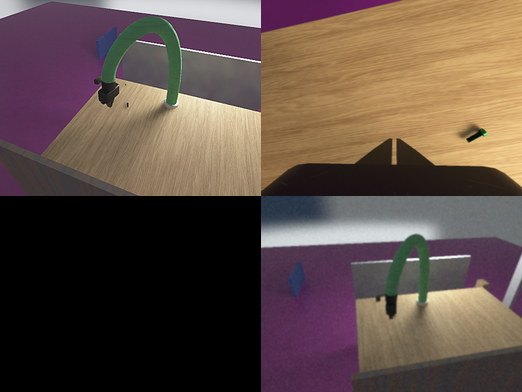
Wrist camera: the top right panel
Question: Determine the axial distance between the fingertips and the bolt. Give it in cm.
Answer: 7.6 cm

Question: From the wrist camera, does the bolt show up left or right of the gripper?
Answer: Right

